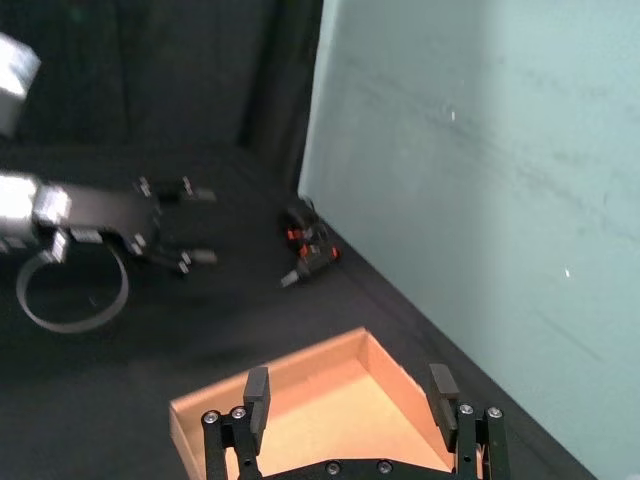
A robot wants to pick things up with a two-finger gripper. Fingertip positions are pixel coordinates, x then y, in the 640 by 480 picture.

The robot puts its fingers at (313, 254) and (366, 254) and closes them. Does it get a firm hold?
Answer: No

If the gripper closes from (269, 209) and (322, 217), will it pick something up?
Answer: No

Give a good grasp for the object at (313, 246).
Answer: [[281, 238], [335, 245]]

